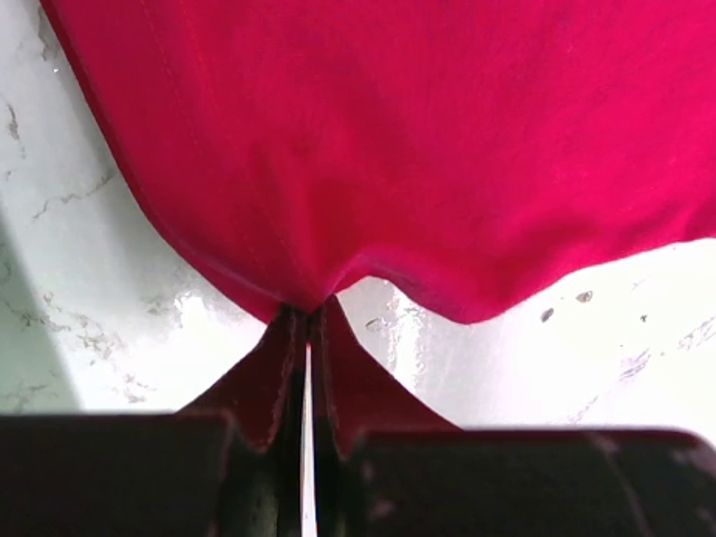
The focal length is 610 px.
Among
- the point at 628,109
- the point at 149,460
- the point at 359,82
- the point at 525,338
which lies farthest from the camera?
the point at 525,338

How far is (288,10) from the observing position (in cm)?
11.2

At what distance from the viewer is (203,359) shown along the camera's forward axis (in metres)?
0.164

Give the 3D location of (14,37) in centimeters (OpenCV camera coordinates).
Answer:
(-6.2, -4.2, 10.2)

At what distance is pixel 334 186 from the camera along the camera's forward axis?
139 millimetres

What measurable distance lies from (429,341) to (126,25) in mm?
119

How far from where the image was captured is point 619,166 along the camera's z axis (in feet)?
0.508

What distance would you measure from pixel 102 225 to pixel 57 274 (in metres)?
0.018

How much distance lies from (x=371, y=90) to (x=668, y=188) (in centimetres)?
8.8

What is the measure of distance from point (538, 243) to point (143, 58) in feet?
0.357

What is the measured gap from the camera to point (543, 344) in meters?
0.196

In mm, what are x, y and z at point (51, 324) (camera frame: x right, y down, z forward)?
(-75, 14, 144)

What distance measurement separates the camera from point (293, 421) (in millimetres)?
75

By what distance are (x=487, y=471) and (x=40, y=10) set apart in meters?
0.109

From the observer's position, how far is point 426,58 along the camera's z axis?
12.6 centimetres

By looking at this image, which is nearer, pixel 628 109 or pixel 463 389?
pixel 628 109

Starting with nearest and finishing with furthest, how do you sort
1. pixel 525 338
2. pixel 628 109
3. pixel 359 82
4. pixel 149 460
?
pixel 149 460
pixel 359 82
pixel 628 109
pixel 525 338

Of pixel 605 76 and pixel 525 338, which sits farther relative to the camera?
pixel 525 338

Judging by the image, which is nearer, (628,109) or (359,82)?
(359,82)

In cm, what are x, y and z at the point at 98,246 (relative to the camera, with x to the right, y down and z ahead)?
(-5.9, -0.5, 13.4)

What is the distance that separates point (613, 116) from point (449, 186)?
0.138 ft

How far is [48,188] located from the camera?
0.122m

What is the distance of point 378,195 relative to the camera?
5.67 inches
